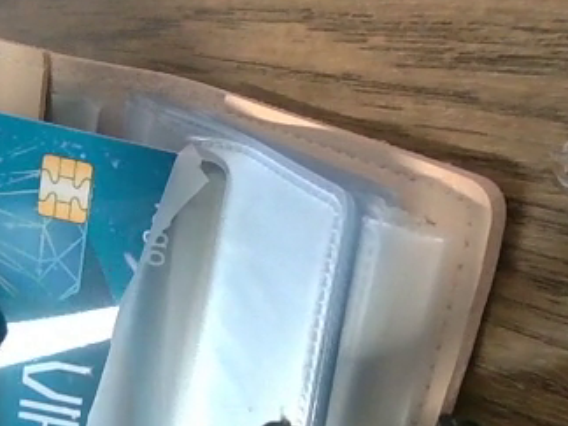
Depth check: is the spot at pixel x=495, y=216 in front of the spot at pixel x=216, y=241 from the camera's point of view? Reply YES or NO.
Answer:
YES
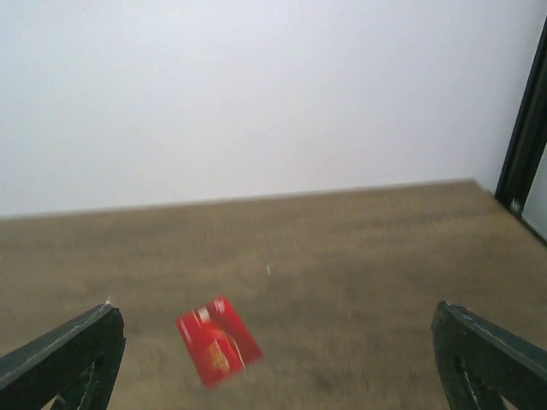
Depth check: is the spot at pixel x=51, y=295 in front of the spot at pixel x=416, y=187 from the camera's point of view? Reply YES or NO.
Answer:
YES
